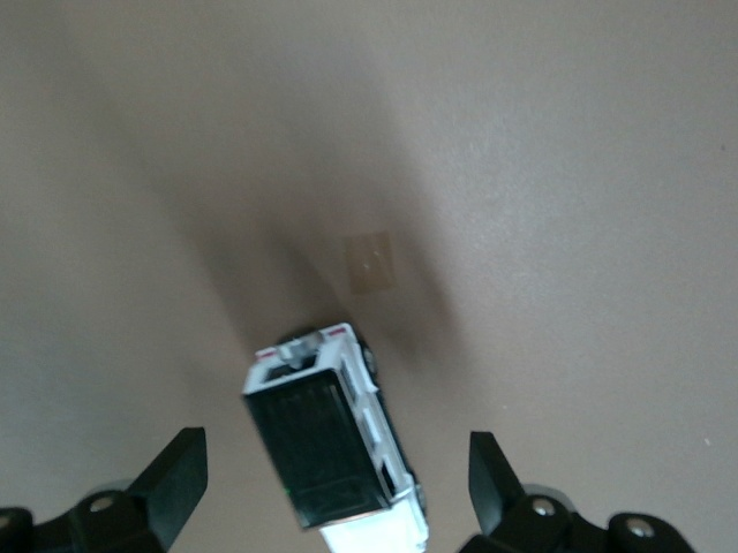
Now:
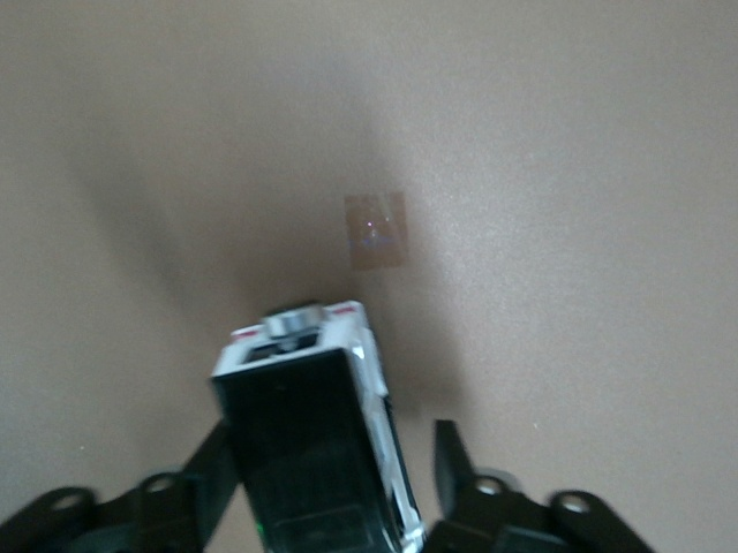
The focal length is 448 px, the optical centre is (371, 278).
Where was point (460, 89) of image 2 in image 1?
[428, 146]
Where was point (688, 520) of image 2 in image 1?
[629, 475]
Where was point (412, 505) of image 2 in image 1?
[407, 470]
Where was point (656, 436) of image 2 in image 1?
[601, 412]
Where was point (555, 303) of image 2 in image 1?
[514, 312]
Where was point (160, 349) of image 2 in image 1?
[207, 360]
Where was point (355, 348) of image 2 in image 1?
[346, 362]
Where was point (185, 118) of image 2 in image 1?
[212, 182]
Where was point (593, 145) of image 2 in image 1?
[539, 185]
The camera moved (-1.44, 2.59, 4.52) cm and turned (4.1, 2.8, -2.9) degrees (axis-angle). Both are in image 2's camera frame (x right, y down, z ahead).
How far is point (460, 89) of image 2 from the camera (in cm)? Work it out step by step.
Match in image 1: (428, 146)
Lens distortion: small
Without the rotation = (428, 146) rotated by (-4.1, -2.8, 2.9) degrees = (411, 183)
Disparity in y = 183 - 89 = 94 px
Pixels from centre = 183 - 278 = -95 px
Depth = (focal length * move down - pixels from centre * move ahead) / disparity = (448 * 2.59 - (-95) * 4.52) / 94 = (1160.32 - (-429.4)) / 94 = 1589.72 / 94 = 16.9 cm
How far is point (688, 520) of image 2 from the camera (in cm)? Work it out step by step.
Match in image 1: (629, 475)
Lens distortion: small
Without the rotation = (629, 475) rotated by (-4.1, -2.8, 2.9) degrees = (598, 521)
Disparity in x = 598 - 688 = -90 px
Pixels from centre = 598 - 371 = 227 px
Depth = (focal length * move right - pixels from centre * move ahead) / disparity = (448 * (-1.44) - 227 * 4.52) / (-90) = (-645.12 - 1026.04) / (-90) = -1671.16 / (-90) = 18.6 cm
